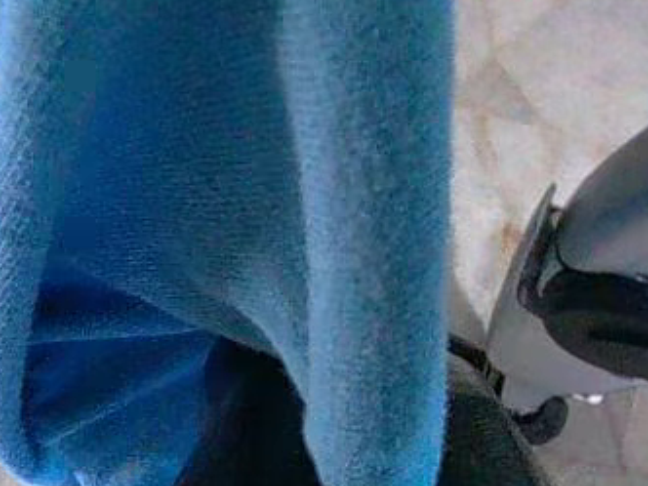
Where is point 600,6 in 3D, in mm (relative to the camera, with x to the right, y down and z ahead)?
(299, -254, 887)

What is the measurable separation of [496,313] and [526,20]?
1.573 ft

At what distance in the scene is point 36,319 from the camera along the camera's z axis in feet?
0.270

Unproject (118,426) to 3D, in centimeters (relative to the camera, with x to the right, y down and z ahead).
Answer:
(-2.7, 2.5, 10.2)

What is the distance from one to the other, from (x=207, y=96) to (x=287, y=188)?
10 mm

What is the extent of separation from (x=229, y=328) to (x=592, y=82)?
2.777 feet

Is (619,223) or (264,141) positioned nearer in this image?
(264,141)

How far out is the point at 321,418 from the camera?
61mm

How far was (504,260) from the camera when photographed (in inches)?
30.26

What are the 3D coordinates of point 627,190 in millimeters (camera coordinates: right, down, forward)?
(132, -22, 350)

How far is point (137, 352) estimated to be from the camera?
9.5 centimetres

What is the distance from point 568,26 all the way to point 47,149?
34.69 inches

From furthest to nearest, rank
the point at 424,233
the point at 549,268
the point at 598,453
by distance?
1. the point at 598,453
2. the point at 549,268
3. the point at 424,233

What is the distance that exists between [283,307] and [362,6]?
1.00 inches

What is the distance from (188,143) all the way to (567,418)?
0.717m

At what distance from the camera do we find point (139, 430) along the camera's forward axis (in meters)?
0.102

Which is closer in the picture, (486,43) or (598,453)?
(598,453)

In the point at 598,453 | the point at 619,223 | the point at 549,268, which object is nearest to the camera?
the point at 619,223

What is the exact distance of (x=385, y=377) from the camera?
2.28 inches

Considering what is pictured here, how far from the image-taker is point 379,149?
2.21 inches

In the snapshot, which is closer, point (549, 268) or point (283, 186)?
point (283, 186)

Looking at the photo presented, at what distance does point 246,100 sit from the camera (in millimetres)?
63

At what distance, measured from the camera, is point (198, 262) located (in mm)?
75
